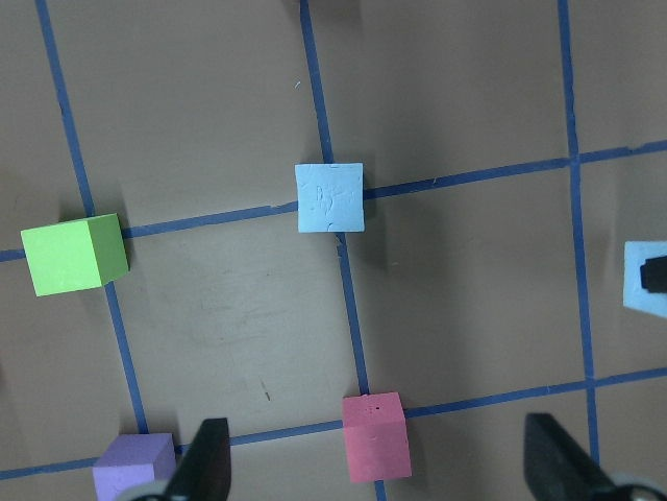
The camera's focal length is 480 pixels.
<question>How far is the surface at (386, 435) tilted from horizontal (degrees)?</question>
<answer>Roughly 1°</answer>
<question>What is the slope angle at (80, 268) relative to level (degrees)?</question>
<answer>Roughly 2°</answer>
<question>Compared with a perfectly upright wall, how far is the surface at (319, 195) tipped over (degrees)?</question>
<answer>Roughly 89°</answer>
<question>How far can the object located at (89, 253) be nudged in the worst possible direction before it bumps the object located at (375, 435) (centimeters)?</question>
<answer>Roughly 25 cm</answer>
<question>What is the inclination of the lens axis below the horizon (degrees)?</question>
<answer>Roughly 81°</answer>
